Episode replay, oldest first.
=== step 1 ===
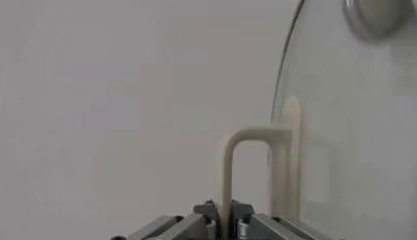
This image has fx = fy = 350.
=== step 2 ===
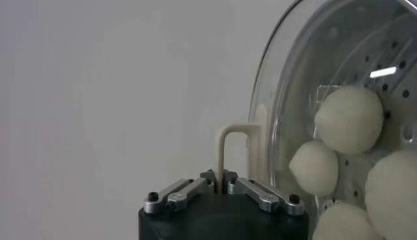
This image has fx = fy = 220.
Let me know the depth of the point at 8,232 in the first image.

0.633 metres.

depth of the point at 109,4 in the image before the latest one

0.586 metres.

